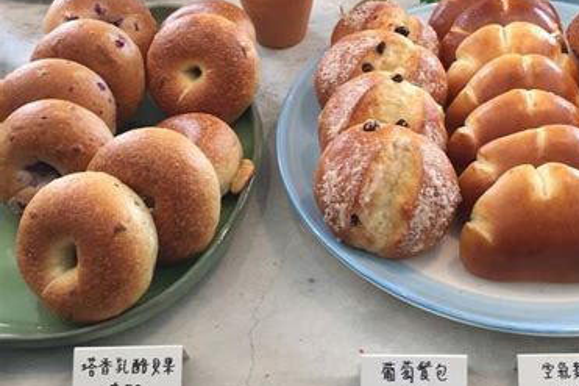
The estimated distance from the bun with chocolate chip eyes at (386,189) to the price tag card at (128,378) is 20.5 cm.
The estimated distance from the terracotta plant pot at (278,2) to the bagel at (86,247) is 34.3 cm.
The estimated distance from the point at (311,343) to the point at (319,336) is 0.7 cm.
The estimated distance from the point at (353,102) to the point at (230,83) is 10.3 cm.
